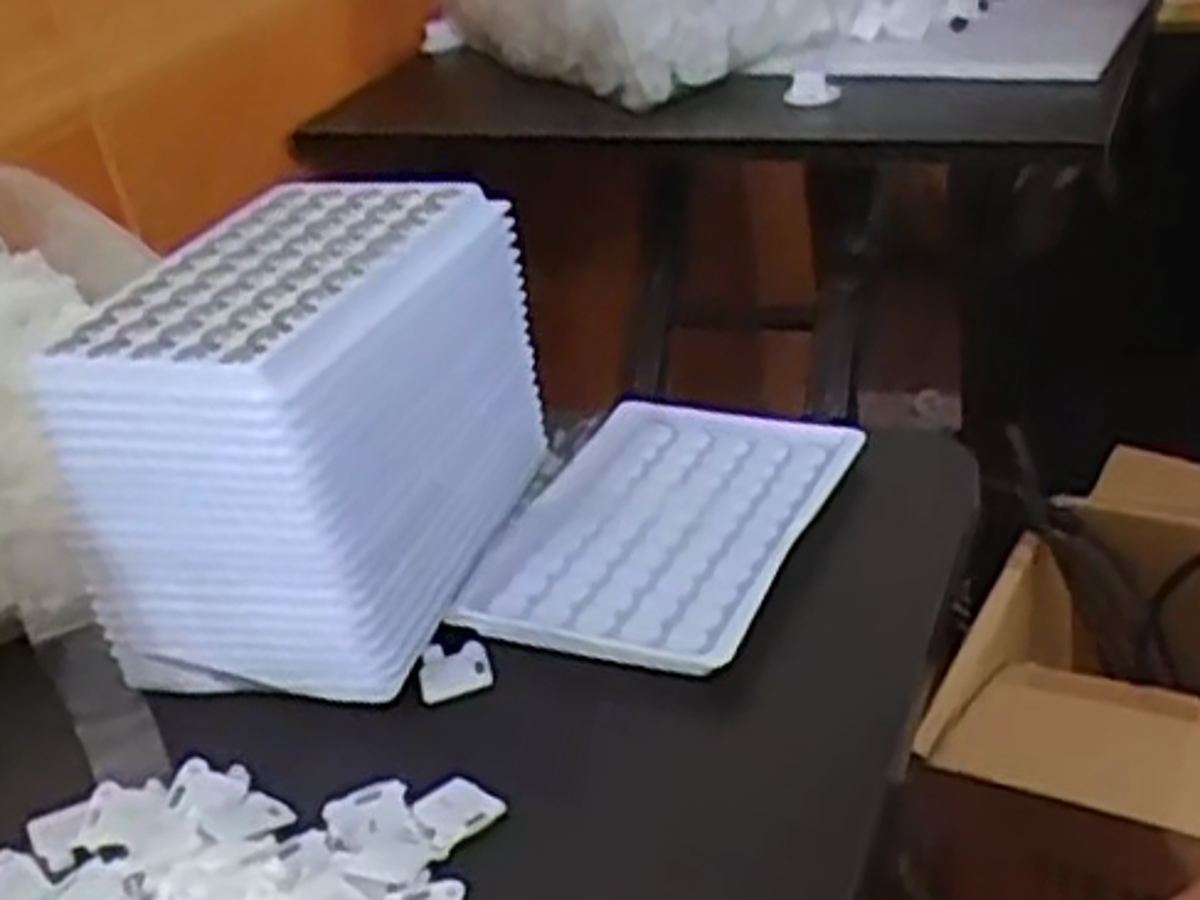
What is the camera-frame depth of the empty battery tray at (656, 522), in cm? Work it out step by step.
Edges: (444, 619), (864, 434)
Physical span parallel to the image plane ≈ 15.4 cm
Span in pixels = sqrt((864 - 444)^2 + (619 - 434)^2) = 459 px
Focal length ≈ 1440 px
Distance from the camera = focal length * physical span / span in pixels = 1440 * 15.4 / 459 = 48.3 cm
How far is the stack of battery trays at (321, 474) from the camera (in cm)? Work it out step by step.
Edges: (300, 182), (300, 697)
Physical span parallel to the image plane ≈ 16.3 cm
Span in pixels = 697 - 182 = 515 px
Distance from the camera = focal length * physical span / span in pixels = 1440 * 16.3 / 515 = 45.6 cm
